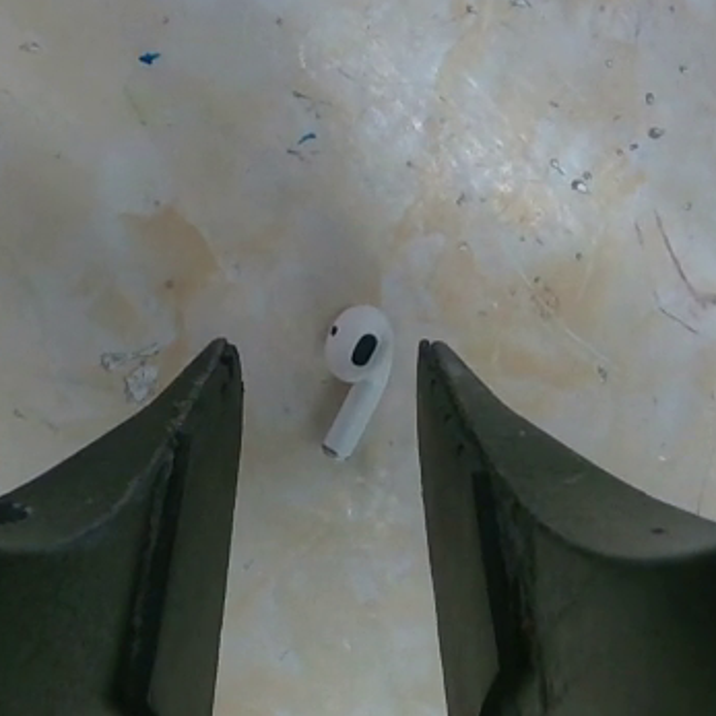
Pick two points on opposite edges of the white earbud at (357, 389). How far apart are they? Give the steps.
Actual span ≈ 2.9 cm
Endpoints: (357, 445), (359, 306)
Span in the image = √((359 − 357)² + (445 − 306)²) = 139 px
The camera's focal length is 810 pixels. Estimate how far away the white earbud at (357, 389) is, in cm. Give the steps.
Distance = focal length × actual span ÷ span in the image = 810 × 2.9 ÷ 139 = 16.9 cm
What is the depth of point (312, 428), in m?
0.170
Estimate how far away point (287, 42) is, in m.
0.160
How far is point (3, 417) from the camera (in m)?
0.158
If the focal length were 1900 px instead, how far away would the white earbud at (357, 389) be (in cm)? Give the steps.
Distance = focal length × actual span ÷ span in the image = 1900 × 2.9 ÷ 139 = 39.6 cm
